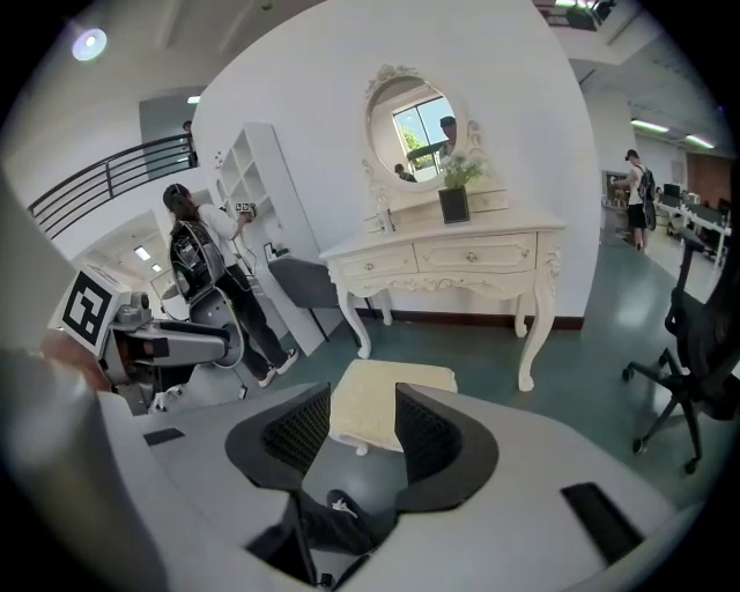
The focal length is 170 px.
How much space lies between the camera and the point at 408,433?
3.48 inches

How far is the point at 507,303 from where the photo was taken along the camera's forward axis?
900 mm

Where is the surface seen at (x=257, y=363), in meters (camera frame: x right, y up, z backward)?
(-0.855, -0.534, -1.186)

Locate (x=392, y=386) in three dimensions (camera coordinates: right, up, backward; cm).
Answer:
(7.5, -27.0, -47.9)

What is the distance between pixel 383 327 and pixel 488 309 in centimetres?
78.5

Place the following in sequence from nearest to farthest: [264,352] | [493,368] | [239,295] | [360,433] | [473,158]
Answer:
[360,433] < [473,158] < [493,368] < [239,295] < [264,352]

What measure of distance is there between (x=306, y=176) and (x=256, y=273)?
0.796 meters

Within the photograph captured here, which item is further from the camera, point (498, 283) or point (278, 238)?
point (278, 238)

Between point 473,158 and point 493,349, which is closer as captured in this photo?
point 473,158

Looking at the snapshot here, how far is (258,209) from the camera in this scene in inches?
50.90

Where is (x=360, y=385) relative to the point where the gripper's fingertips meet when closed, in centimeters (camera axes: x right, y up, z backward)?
(-1.4, -23.2, -40.9)

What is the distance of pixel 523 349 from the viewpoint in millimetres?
786

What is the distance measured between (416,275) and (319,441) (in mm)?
643

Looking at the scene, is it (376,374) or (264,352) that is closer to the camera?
(376,374)

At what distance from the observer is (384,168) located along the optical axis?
834 millimetres

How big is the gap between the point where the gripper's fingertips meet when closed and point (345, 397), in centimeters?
47.0

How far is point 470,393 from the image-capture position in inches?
28.90

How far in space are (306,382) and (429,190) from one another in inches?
55.83

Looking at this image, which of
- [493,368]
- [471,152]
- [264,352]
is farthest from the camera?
[264,352]

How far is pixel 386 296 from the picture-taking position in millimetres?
1322

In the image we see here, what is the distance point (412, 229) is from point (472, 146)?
0.516 meters

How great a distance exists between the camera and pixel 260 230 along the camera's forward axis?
1.637m

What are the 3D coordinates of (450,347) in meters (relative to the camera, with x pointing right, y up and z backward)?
(0.524, -0.328, -1.015)

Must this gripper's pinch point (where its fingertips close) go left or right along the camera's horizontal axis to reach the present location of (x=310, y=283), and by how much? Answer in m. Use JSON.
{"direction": "left", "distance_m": 0.322}

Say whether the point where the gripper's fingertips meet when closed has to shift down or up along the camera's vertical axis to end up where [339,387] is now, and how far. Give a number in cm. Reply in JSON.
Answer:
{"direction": "down", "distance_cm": 24.9}

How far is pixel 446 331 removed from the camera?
1.138 meters

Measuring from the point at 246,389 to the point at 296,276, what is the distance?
109.5cm
